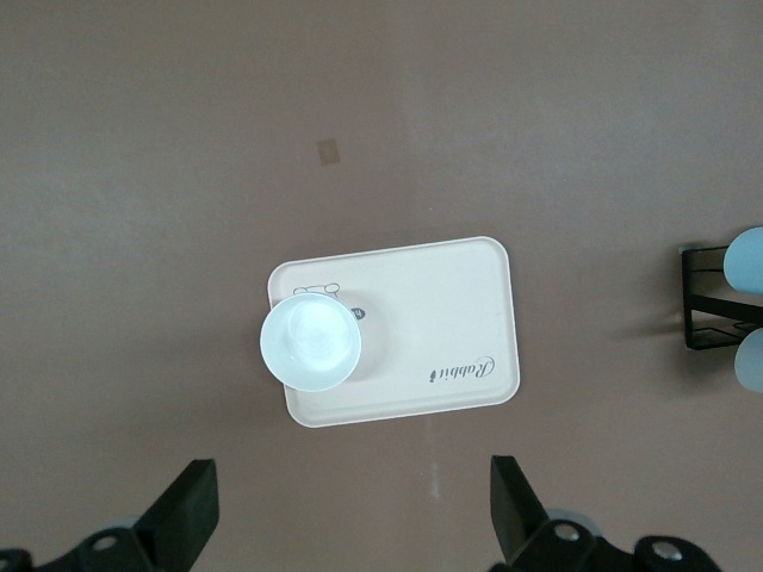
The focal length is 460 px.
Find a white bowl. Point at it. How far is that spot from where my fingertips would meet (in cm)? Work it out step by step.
Where the fingertips would meet: pixel (356, 465), depth ~ 16.4 cm
White bowl: pixel (311, 333), depth ~ 58.1 cm
Ahead = object depth - fingertip depth = 58.1 - 16.4 = 41.7 cm
Right of the fingertips ~ -8.2 cm
Down from the fingertips ~ -1.0 cm
Distance = sqrt(ahead**2 + right**2 + down**2) = sqrt(41.7**2 + (-8.2)**2 + (-1.0)**2) = 42.5 cm
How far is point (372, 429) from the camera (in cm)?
61.4
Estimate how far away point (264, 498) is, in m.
0.63
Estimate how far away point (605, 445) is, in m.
0.62
